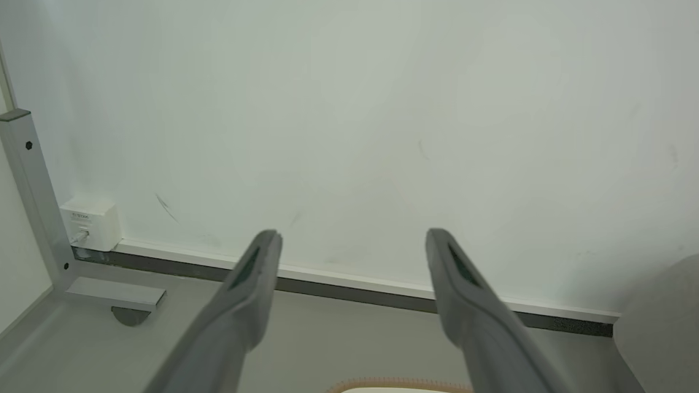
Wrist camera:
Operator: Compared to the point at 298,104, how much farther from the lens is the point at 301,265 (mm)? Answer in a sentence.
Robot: In this image, the point at 301,265 is behind the point at 298,104 by roughly 156 millimeters.
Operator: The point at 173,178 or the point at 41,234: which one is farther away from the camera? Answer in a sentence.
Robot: Measured from the camera, the farther of the point at 173,178 and the point at 41,234 is the point at 173,178.
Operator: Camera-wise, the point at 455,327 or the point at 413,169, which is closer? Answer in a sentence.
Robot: Comparing how far the point at 455,327 and the point at 413,169 are from the camera, the nearer is the point at 455,327.
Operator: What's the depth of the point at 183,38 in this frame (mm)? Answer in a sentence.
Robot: Relative to the camera, the point at 183,38 sits at a depth of 557 millimeters.
